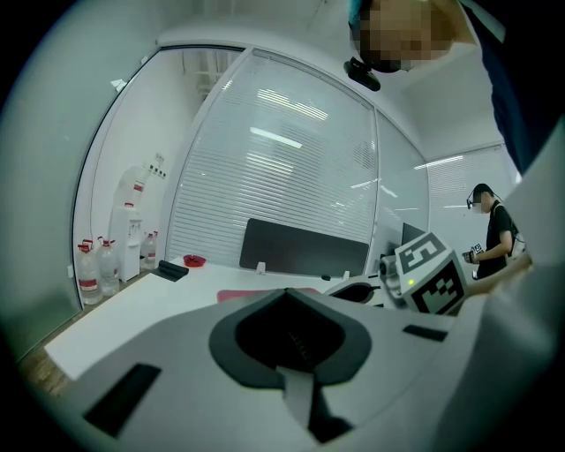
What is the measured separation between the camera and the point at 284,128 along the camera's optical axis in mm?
674

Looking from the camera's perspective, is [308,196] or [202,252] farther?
[308,196]

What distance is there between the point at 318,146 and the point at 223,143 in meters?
0.548

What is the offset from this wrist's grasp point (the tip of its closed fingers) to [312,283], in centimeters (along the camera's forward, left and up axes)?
(50.2, -13.1, -22.8)

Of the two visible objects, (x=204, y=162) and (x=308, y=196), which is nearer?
(x=204, y=162)

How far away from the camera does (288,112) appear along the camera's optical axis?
2.225ft

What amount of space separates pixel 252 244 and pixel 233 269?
0.490 ft

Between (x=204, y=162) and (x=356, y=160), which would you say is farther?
(x=356, y=160)

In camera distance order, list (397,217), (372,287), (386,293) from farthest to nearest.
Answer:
(397,217), (372,287), (386,293)

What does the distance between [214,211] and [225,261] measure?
24.7cm

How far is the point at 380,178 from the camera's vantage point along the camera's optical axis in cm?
89.7

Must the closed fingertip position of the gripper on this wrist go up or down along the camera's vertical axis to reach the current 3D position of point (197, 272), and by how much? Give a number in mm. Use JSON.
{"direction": "down", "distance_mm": 125}

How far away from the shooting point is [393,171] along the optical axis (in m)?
0.971

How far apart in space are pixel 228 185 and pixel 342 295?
0.629 m

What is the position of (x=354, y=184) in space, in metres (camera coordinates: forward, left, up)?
(0.823, -0.483, 0.288)

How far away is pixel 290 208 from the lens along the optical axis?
693 millimetres

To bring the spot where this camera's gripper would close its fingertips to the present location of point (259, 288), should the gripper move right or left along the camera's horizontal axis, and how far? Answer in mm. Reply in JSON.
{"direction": "left", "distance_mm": 99}

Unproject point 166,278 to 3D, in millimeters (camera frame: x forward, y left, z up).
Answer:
(326, 373, -167)

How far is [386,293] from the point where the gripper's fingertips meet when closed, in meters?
0.135

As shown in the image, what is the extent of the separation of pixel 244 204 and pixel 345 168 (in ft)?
2.265

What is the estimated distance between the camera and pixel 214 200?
586 mm

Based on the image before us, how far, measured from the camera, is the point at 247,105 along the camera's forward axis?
23.81 inches

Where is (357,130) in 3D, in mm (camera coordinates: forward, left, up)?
(850, -598, 774)

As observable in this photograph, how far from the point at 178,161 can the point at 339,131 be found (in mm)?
1014

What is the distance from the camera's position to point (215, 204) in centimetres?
58.7

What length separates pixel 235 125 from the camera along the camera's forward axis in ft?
1.950

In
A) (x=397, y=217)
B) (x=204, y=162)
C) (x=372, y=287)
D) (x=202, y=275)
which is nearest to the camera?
(x=372, y=287)
